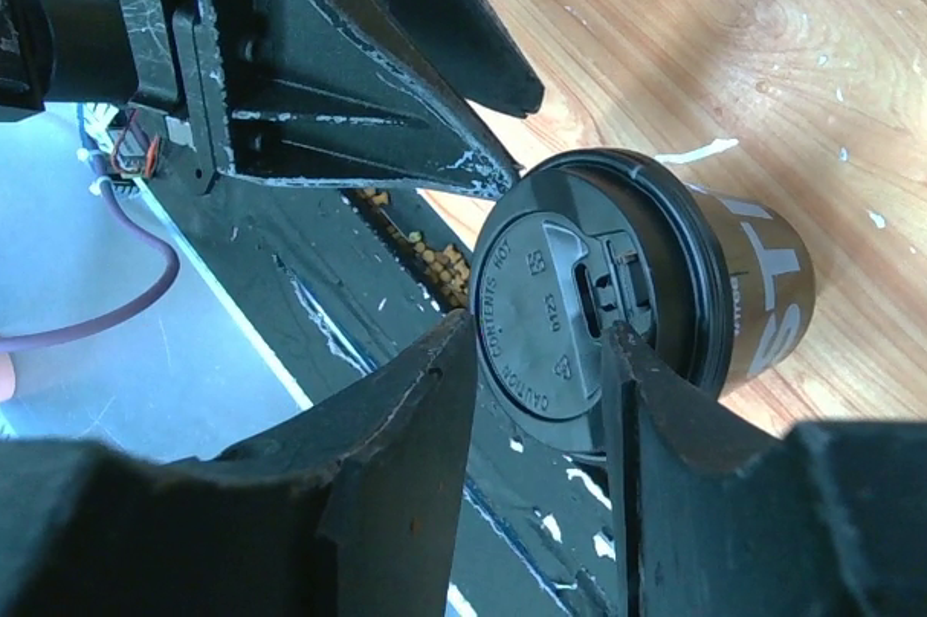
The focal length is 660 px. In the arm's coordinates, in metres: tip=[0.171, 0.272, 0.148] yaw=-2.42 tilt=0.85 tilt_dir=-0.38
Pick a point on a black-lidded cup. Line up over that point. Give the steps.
Black-lidded cup: at (611, 246)
Spot straight below the gripper: (579, 306)
Offset right in the image ~ 0.008 m
Offset up in the image ~ 0.015 m
Image right, in the arm's axes = (cos(yaw), sin(yaw)) = (cos(-2.42), sin(-2.42)) = (-0.751, -0.661)
Image up, in the arm's axes = (-sin(yaw), cos(yaw)) = (0.661, -0.751)
Move = offset right * image right + offset up * image up = 0.008 * (-0.751, -0.661) + 0.015 * (0.661, -0.751) = (0.004, -0.017) m
New position = tip + move = (0.171, 0.272) + (0.004, -0.017) = (0.175, 0.255) m
Distance to move = sqrt(0.004**2 + (-0.017)**2) = 0.017 m
Lined up to begin with (within 0.02 m)? 0.017 < 0.02, so yes
